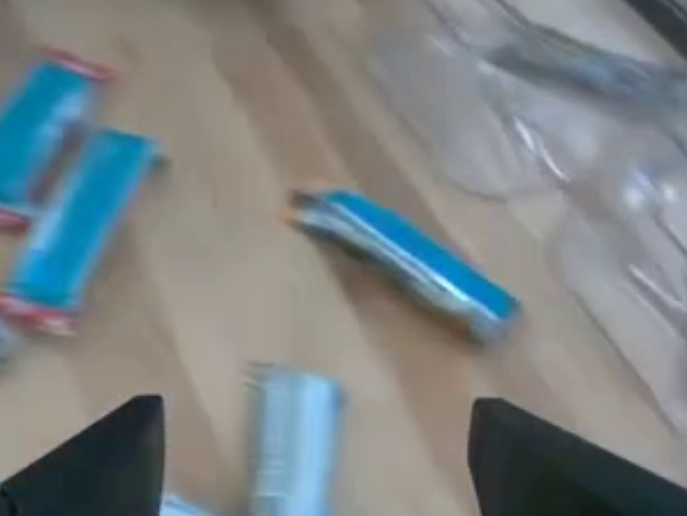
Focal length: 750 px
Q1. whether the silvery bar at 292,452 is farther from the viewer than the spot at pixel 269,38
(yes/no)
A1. no

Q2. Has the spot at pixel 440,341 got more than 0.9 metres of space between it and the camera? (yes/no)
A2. no

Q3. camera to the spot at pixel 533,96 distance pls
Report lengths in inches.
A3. approximately 21.1 inches

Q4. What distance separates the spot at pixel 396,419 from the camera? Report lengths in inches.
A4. approximately 13.0 inches

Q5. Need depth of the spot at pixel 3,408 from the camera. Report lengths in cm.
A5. approximately 27.4 centimetres

